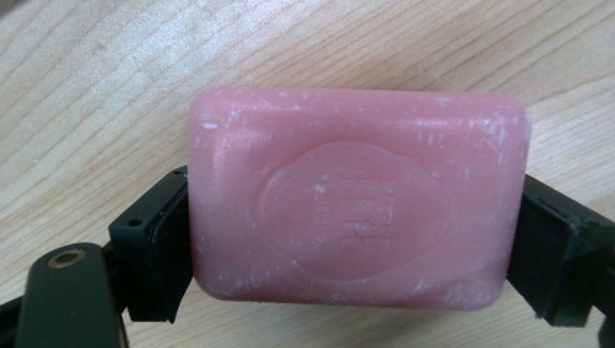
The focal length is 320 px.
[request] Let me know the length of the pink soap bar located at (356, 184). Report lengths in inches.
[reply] It's 2.9 inches long.
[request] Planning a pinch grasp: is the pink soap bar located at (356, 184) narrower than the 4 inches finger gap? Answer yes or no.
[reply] yes
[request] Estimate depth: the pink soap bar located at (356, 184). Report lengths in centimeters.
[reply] It's 6.5 centimeters away.
